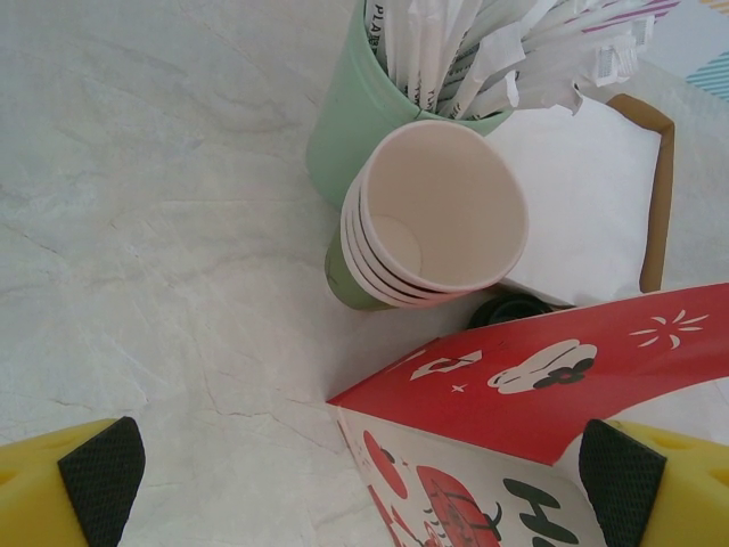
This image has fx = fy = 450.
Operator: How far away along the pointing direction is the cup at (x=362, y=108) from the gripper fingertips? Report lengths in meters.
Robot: 0.200
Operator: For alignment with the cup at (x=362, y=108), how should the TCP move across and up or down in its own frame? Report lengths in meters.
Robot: 0.002 to the right and 0.046 up
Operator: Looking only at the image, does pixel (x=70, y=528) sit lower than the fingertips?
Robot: yes
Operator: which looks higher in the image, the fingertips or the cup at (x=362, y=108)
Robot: the cup at (x=362, y=108)
